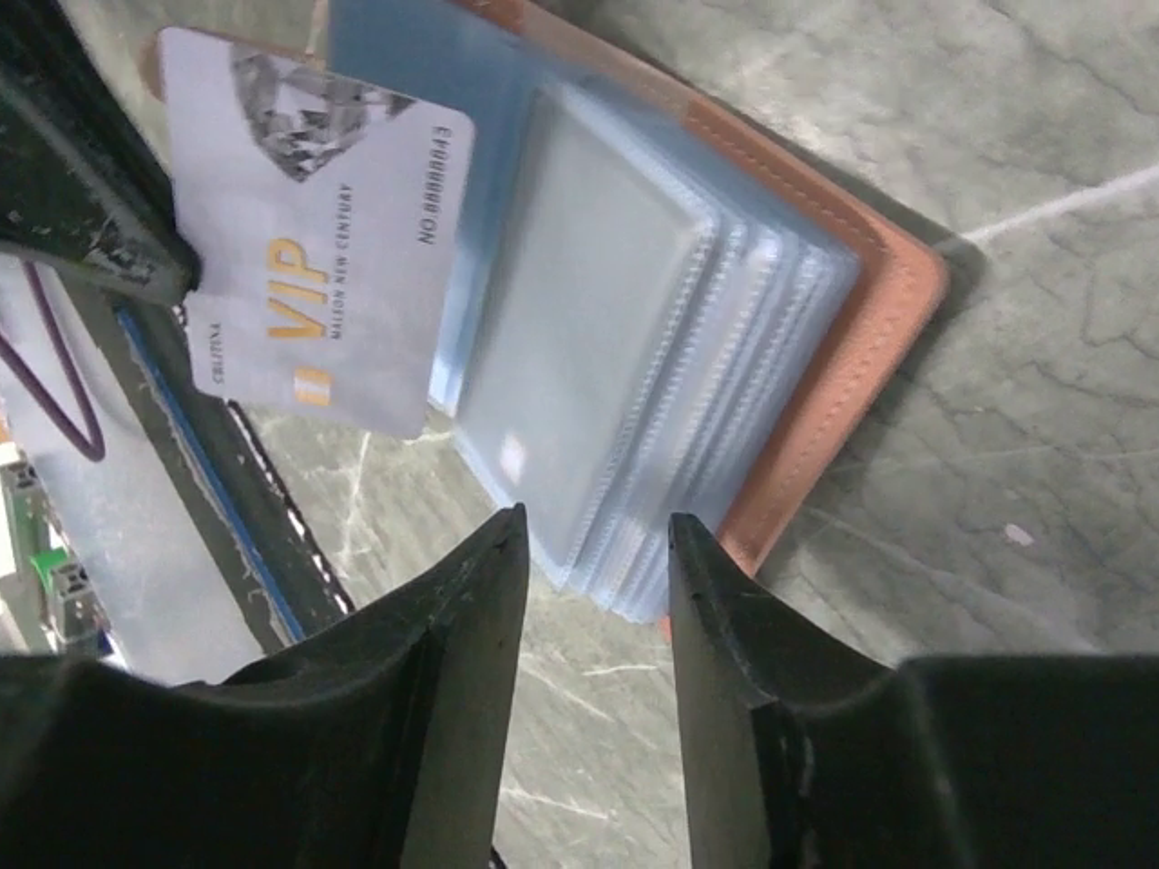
Tell me if the card would slide into a 0.09 meters opening without touching the sides. True or false? True.
Estimate how far from the lens the card is. (in meters) Roughly is fine. 0.15 meters.
